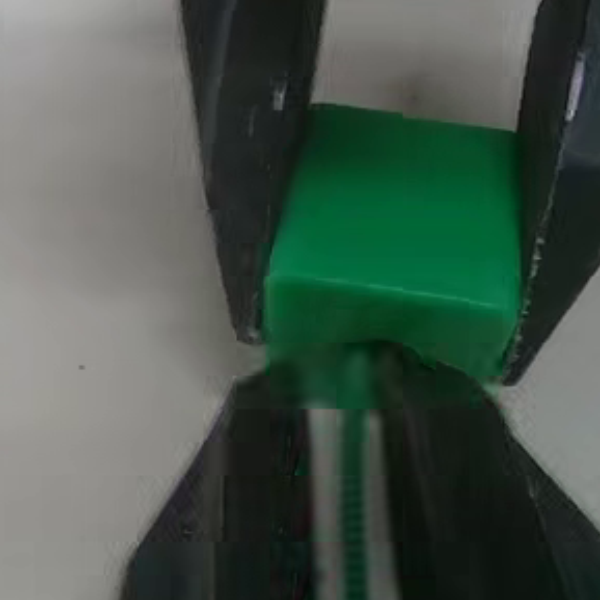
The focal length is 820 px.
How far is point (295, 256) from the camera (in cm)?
8.8
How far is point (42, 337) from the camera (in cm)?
11.1
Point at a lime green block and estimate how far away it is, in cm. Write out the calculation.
Location: (397, 246)
Endpoints: (278, 228), (517, 252)
Span in the image = √((517 - 278)² + (252 - 228)²) = 240 px
True span ≈ 2.6 cm
Distance = focal length × true span / span in the image = 820 × 2.6 / 240 = 8.9 cm
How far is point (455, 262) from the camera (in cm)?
8.8
